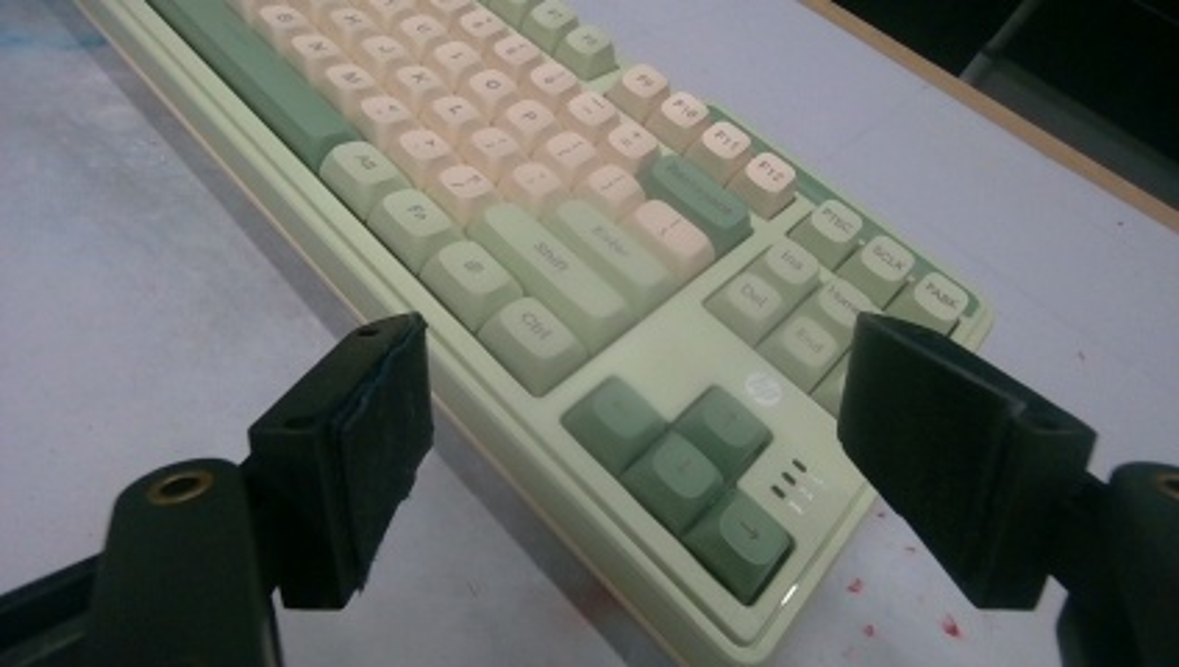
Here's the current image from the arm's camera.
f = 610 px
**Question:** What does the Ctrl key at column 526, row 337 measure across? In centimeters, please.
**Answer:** 2.2 cm

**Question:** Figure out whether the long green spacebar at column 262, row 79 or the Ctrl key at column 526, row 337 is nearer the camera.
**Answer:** the Ctrl key

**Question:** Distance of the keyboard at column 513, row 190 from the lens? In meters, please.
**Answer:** 0.178 m

